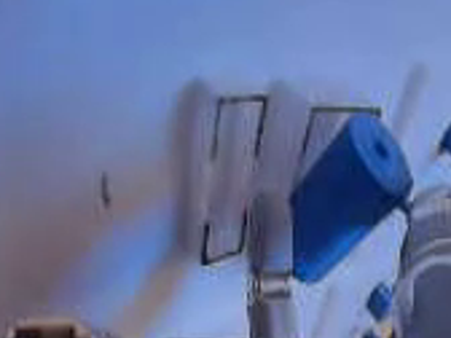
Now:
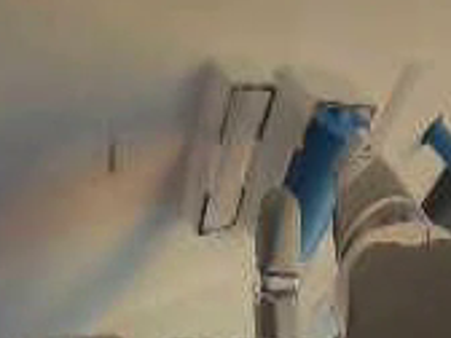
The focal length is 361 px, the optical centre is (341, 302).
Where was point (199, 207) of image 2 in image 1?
[201, 236]
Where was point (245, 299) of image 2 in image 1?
hidden
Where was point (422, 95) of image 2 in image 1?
[434, 97]
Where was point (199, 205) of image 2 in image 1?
[201, 233]
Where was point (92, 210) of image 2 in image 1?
[90, 245]
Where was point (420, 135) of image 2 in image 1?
[438, 141]
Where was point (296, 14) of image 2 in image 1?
[284, 22]
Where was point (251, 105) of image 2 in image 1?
[242, 119]
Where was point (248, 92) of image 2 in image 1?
[237, 104]
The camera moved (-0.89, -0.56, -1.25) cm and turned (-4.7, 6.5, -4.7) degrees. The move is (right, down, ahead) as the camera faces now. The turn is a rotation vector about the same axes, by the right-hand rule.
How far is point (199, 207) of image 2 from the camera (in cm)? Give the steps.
In image 1: (201, 236)
Lens distortion: too large to triangulate
Depth by eye ≈ 13.5 cm
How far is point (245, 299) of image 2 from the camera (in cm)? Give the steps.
In image 1: hidden, so can't triangulate
Depth by eye ≈ 22.6 cm
